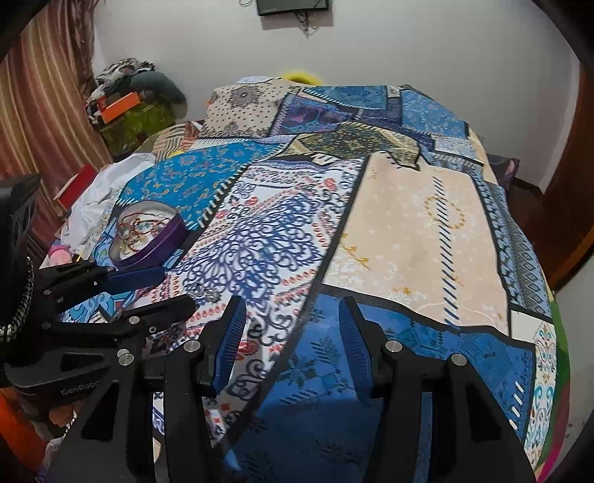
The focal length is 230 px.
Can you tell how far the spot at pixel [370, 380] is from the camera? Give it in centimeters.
6.3 centimeters
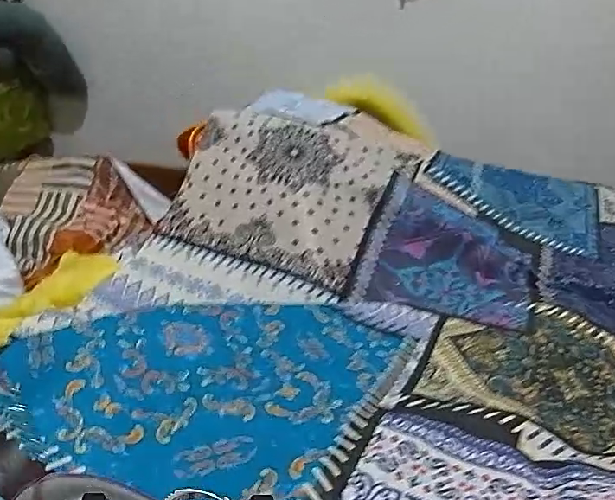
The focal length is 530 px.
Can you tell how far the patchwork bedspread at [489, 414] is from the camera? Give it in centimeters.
30.6 centimeters
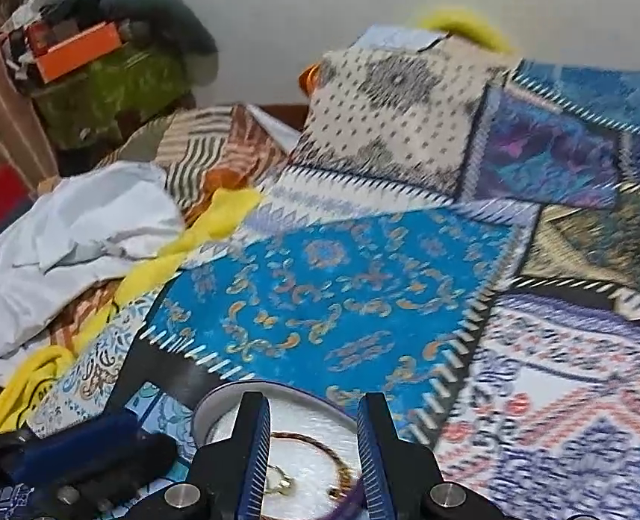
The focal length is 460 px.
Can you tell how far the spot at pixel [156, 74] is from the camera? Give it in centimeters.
149.3 centimeters
